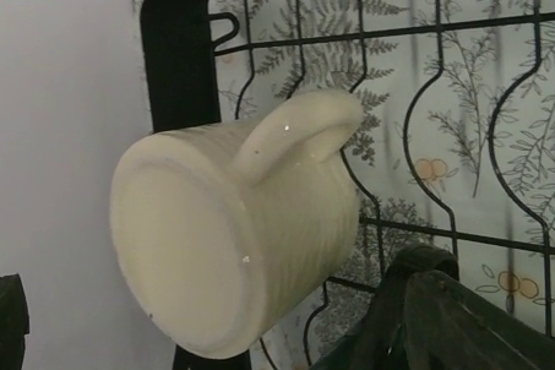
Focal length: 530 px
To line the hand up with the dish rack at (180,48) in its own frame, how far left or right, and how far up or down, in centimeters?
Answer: To line the gripper up with the dish rack at (180,48) in its own frame, it should move 1.7 centimeters to the left and 2.3 centimeters down.
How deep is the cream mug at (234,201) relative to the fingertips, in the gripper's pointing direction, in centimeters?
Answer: 10.0 centimeters more.
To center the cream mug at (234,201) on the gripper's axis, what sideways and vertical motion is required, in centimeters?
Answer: The gripper should go 0.9 centimeters to the right and 4.7 centimeters down.
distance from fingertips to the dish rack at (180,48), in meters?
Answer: About 0.217 meters straight-line.
